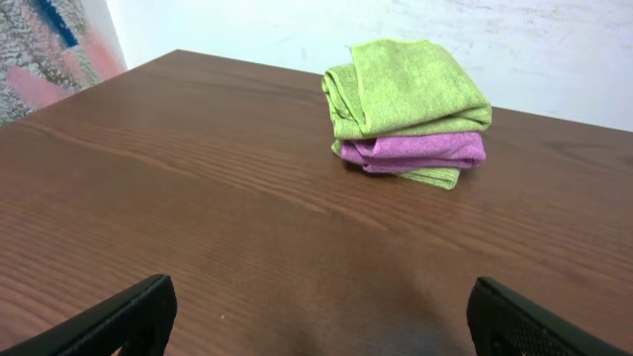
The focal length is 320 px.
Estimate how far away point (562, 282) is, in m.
0.279
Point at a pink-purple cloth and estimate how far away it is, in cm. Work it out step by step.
Position in the image: (394, 153)
Edge pixels: (342, 157), (482, 149)
Size in pixels = sqrt((482 - 342)^2 + (157 - 149)^2) = 140 px
Real size ≈ 14.6 cm
Distance = focal length * real size / size in pixels = 320 * 14.6 / 140 = 33.4 cm
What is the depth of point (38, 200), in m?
0.329
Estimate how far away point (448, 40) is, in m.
0.547
